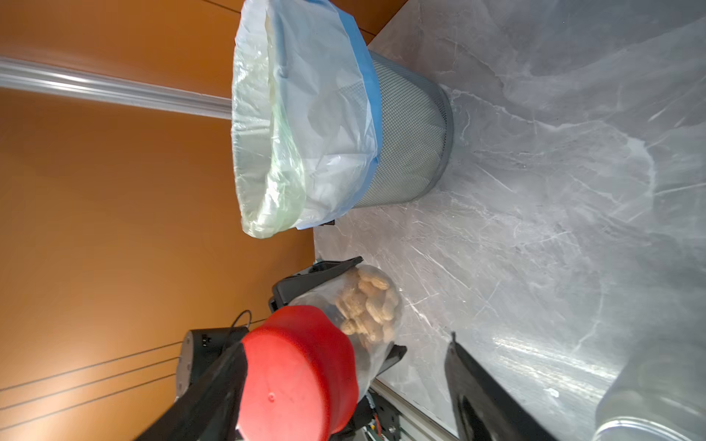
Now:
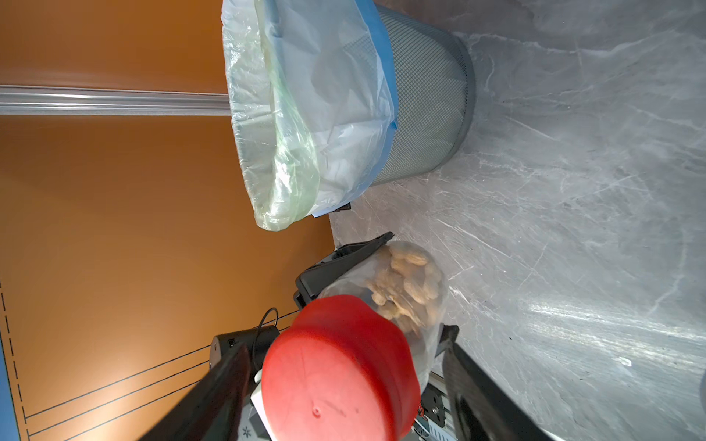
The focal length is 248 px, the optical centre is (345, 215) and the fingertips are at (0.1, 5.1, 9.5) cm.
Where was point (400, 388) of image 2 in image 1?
[341, 387]
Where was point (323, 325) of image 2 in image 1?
[288, 327]
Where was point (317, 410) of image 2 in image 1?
[272, 396]
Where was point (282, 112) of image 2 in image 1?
[279, 139]
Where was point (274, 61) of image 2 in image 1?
[277, 97]
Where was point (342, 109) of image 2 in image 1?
[332, 142]
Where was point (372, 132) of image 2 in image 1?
[356, 164]
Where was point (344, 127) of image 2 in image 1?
[332, 157]
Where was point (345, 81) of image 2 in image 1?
[337, 118]
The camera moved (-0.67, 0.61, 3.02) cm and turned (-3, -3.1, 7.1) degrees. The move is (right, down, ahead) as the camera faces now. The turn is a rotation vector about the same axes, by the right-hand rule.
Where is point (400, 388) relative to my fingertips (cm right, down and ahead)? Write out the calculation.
In image 1: (341, 387)
Lens distortion: small, but non-square pixels can throw off triangulation
Depth ≈ 9.7 cm
Right of the camera ≈ 2.2 cm
Down from the camera ≈ 6.4 cm
Offset = (right, down, depth) − fingertips = (2.2, 6.4, 9.7) − (0.1, 5.1, 9.5) = (2.1, 1.3, 0.2) cm
Between the fingers? maybe
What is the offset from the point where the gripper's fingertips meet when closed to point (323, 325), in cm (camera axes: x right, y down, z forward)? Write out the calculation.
In image 1: (288, 327)
Lens distortion: small
With the camera's turn undone = (288, 327) rotated by (3, 3.1, -7.1) degrees = (316, 316)
Parallax in y = 316 − 325 = -9 px, too small to triangulate
Depth ≈ 10.3 cm
Right of the camera ≈ -0.9 cm
Down from the camera ≈ 4.3 cm
Offset = (right, down, depth) − fingertips = (-0.9, 4.3, 10.3) − (0.1, 5.1, 9.5) = (-1.0, -0.8, 0.8) cm
Between the fingers? maybe
